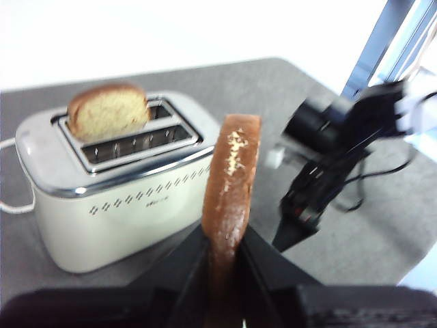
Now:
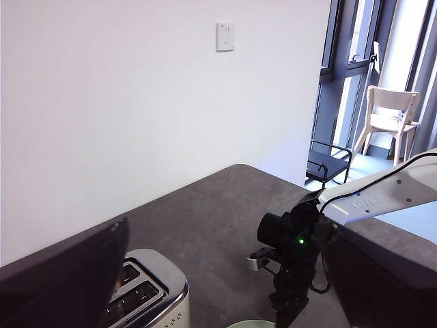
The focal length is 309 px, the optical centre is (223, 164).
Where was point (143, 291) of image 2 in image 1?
[173, 134]
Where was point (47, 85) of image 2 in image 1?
out of view
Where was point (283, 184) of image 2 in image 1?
[322, 89]
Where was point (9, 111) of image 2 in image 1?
out of view
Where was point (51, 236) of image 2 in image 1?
[71, 73]
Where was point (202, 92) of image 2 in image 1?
out of view
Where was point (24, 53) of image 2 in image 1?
out of view
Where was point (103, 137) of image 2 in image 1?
out of view
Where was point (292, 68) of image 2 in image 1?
out of view
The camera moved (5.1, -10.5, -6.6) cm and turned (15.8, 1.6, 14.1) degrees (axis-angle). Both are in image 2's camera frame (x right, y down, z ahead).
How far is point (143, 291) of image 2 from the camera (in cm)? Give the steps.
Same point in image 1: (173, 134)
Lens distortion: small
With the camera's turn undone = (173, 134) rotated by (-15.8, -1.6, -14.1) degrees = (168, 234)
Parallax in y = 234 - 291 = -57 px
Pixels from centre = 234 - 164 = 70 px
Depth = (focal length * move down - pixels from centre * move ahead) / parallax = (309 * (-10.5) - 70 * (-6.6)) / (-57) = (-3244.5 - (-462)) / (-57) = -2782.5 / (-57) = 48.8 cm
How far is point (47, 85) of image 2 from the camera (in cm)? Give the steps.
Same point in image 1: out of view, so can't triangulate
Depth ≈ 72.3 cm
